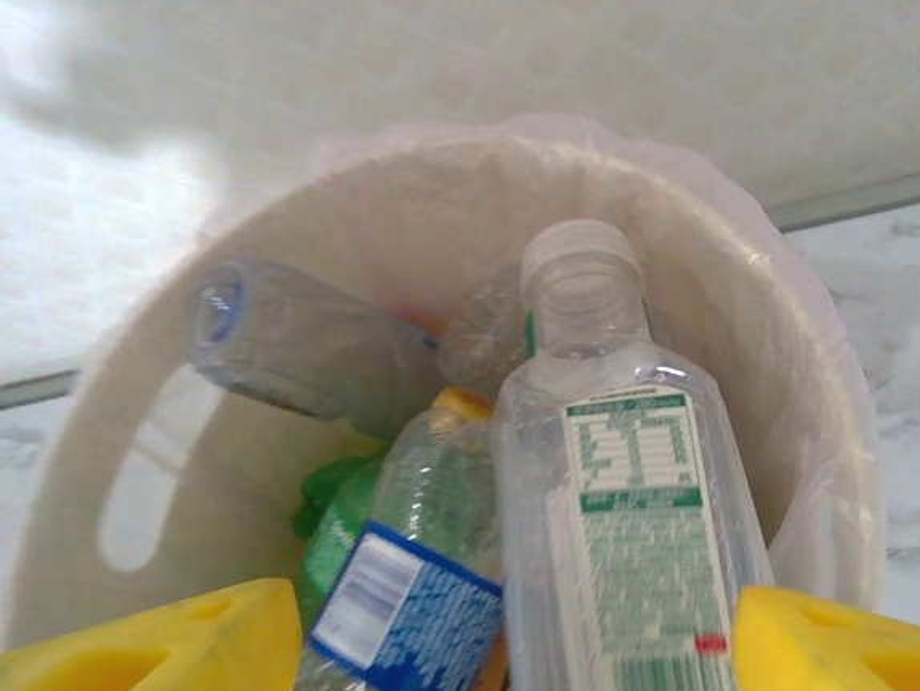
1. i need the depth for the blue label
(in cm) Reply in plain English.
The distance between the lens and the blue label is 18.7 centimetres.
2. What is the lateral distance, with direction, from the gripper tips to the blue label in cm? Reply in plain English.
The side offset from the fingertips to the blue label works out to 3.4 centimetres left.
